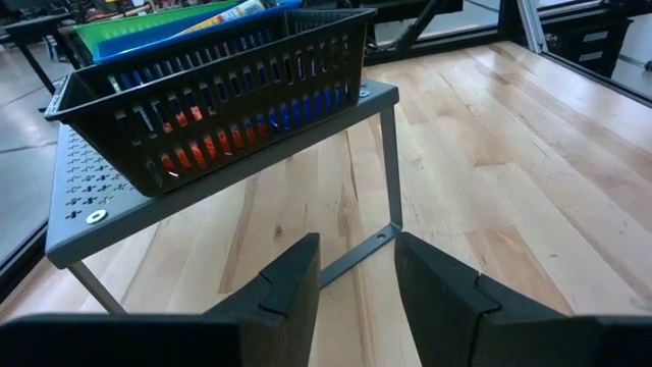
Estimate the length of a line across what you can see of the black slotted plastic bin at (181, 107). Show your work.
Physical size ≈ 14.1 cm
Edges: (88, 141), (362, 62)
Size in the image = √((362 − 88)² + (141 − 62)²) = 285 px
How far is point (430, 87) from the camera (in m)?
0.551
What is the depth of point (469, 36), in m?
0.695
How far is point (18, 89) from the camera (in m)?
4.886
